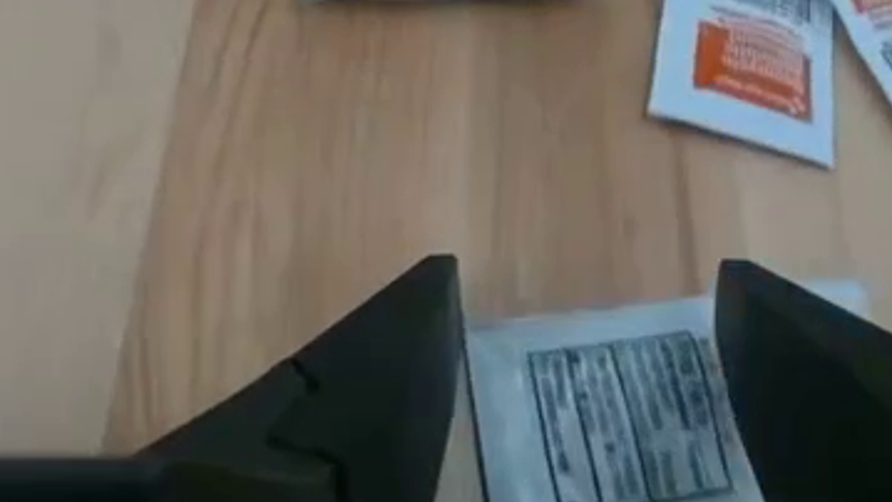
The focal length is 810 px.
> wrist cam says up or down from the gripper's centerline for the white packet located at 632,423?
Down
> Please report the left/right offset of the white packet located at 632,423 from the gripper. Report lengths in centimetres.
0.5cm right
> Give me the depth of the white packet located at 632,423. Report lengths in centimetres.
Roughly 10.5cm
